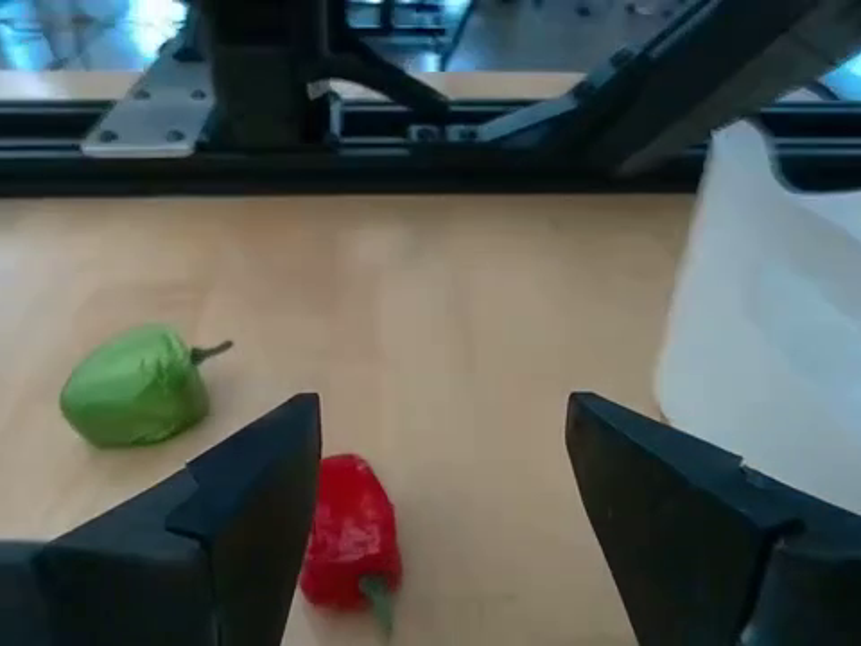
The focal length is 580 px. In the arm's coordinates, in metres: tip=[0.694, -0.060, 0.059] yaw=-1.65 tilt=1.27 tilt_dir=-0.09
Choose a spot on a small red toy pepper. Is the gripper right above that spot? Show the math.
Small red toy pepper: pixel (354, 567)
Spot straight below the gripper: (432, 570)
Gap right in the image ≈ -0.018 m
Gap up in the image ≈ -0.005 m
Image right, in the arm's axes = (cos(yaw), sin(yaw)) = (cos(-1.65), sin(-1.65)) = (-0.079, -0.997)
Image up, in the arm's axes = (-sin(yaw), cos(yaw)) = (0.997, -0.079)
Move = gap right * image right + gap up * image up = -0.018 * (-0.079, -0.997) + (-0.005) * (0.997, -0.079) = (-0.004, 0.018) m
Target = tip + move = (0.694, -0.060) + (-0.004, 0.018) = (0.690, -0.042) m
Distance to move = sqrt((-0.004)^2 + 0.018^2) = 0.018 m
Lined up (within 0.02 m)? 0.018 < 0.02, so yes
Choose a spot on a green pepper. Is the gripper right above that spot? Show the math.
Green pepper: pixel (133, 393)
Spot straight below the gripper: (432, 570)
Gap right in the image ≈ -0.080 m
Gap up in the image ≈ 0.041 m
Image right, in the arm's axes = (cos(yaw), sin(yaw)) = (cos(-1.65), sin(-1.65)) = (-0.079, -0.997)
Image up, in the arm's axes = (-sin(yaw), cos(yaw)) = (0.997, -0.079)
Move = gap right * image right + gap up * image up = -0.080 * (-0.079, -0.997) + 0.041 * (0.997, -0.079) = (0.047, 0.077) m
Target = tip + move = (0.694, -0.060) + (0.047, 0.077) = (0.741, 0.017) m
Distance to move = sqrt(0.047^2 + 0.077^2) = 0.090 m
Lined up (within 0.02 m)? 0.090 >= 0.02, so no
